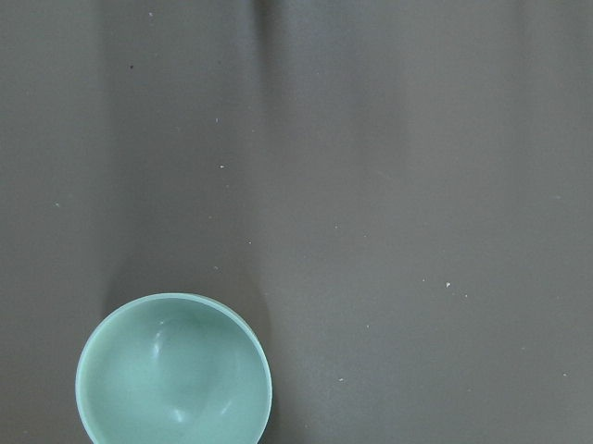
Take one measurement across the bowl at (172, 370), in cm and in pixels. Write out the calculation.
True size ≈ 13.2 cm
Edge pixels: (77, 368), (269, 368)
Size in the image = 269 - 77 = 192 px
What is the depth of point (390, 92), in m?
0.335
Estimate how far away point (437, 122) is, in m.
0.336
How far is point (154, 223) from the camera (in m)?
0.344
